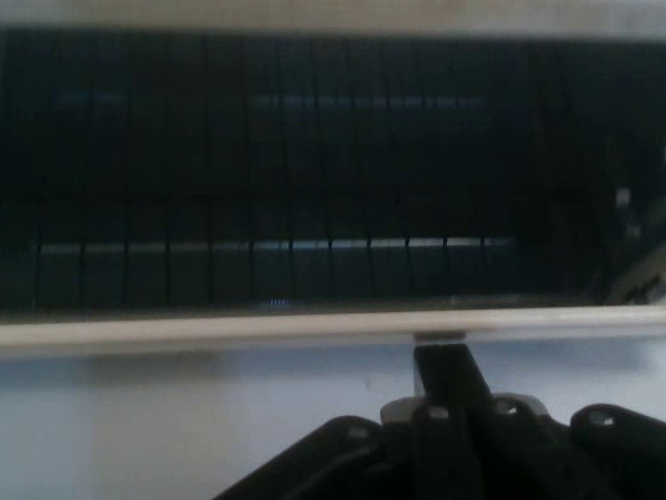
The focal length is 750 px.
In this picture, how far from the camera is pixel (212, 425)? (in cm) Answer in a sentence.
I'd estimate 43.4 centimetres.

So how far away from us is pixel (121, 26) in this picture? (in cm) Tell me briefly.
About 17.9 centimetres from the camera.

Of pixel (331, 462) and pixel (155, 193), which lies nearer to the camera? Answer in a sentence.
Pixel (331, 462) is nearer.

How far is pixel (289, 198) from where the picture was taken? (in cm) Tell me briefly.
Somewhere near 48.0 centimetres.

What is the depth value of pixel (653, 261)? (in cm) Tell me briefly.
About 40.7 centimetres.

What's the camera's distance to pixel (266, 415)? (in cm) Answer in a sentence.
The camera is 44.0 centimetres from pixel (266, 415).

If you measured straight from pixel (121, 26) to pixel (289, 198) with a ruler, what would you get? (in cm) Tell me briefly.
About 30.3 centimetres.

